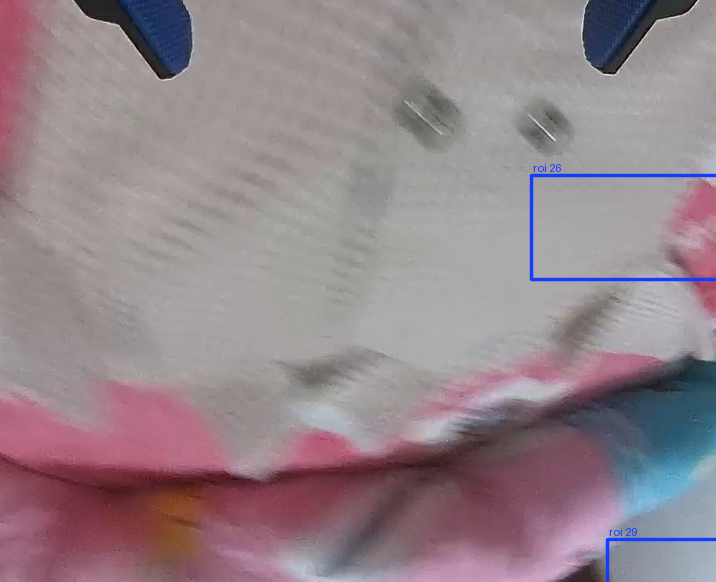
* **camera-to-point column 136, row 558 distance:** 56 cm.
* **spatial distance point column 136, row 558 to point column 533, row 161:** 64 cm.
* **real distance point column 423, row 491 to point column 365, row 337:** 43 cm.
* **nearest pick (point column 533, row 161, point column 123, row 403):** Point column 533, row 161.
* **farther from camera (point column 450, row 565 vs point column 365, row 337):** Point column 450, row 565.
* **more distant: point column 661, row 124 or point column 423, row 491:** Point column 423, row 491.
